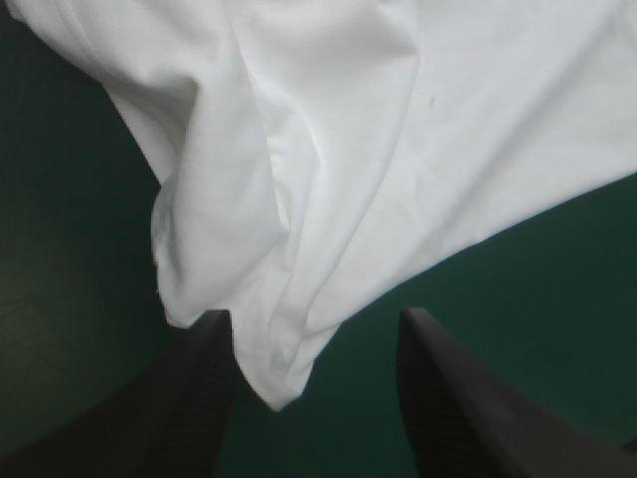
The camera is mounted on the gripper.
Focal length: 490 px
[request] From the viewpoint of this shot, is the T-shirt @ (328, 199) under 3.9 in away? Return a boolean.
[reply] False
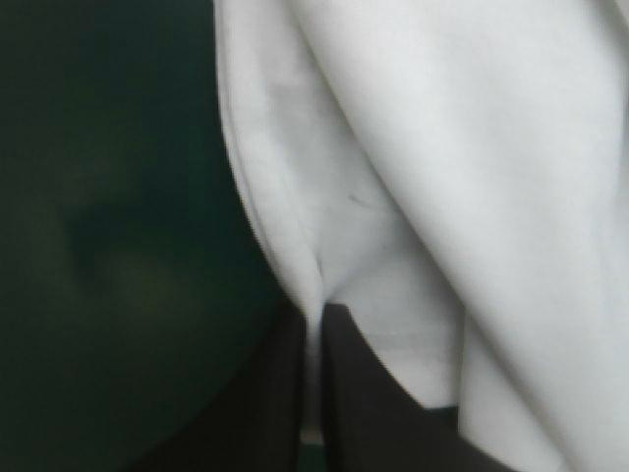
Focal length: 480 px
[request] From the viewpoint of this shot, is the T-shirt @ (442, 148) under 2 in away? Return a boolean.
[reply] False
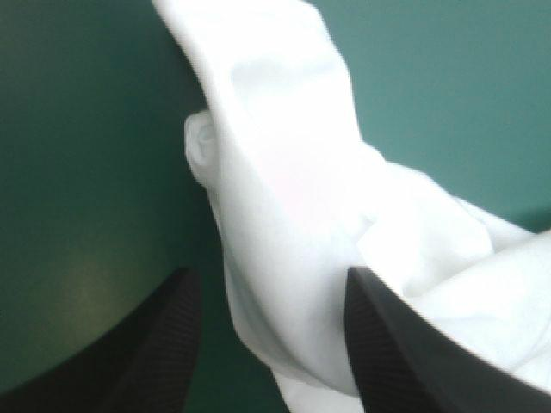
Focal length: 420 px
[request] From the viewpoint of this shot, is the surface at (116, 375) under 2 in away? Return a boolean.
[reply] False
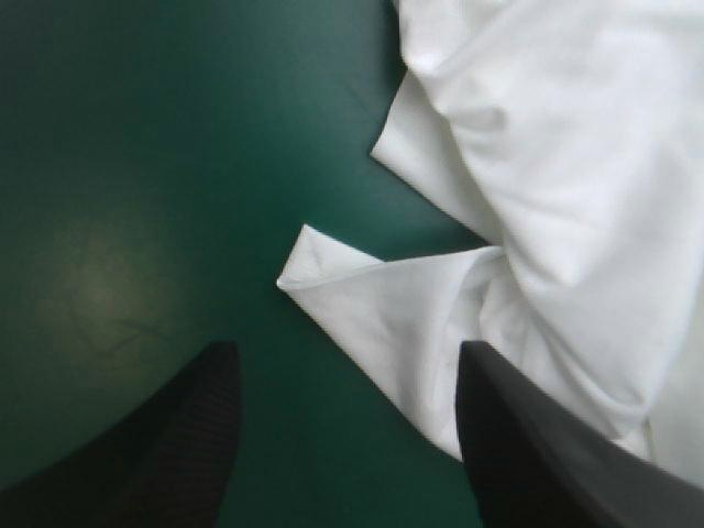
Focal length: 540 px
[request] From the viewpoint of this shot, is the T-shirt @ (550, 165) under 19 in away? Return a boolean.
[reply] True
